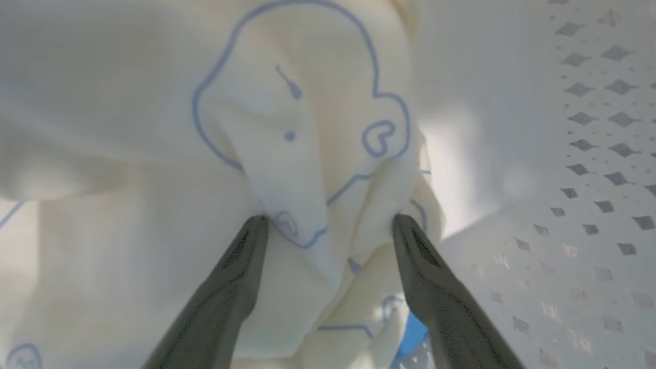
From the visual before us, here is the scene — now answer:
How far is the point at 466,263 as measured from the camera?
151 mm

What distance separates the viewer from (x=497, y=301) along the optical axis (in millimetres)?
133

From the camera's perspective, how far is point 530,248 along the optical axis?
0.440ft

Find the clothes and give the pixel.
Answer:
(282, 116)

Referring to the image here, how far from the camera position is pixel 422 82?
0.480 feet

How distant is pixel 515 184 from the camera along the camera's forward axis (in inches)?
5.77

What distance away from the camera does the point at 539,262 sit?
129 millimetres

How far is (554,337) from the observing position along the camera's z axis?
112mm

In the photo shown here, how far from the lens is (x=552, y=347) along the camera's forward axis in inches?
4.37
